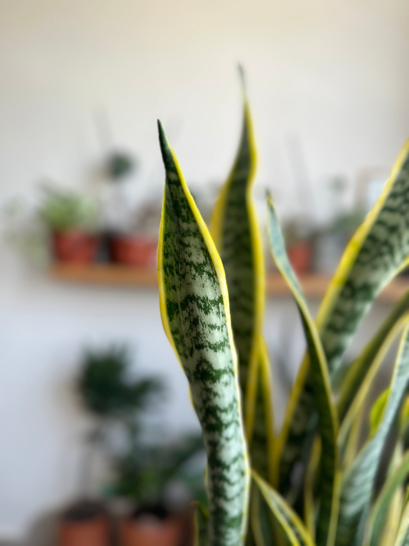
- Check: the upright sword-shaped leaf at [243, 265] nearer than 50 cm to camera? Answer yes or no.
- no
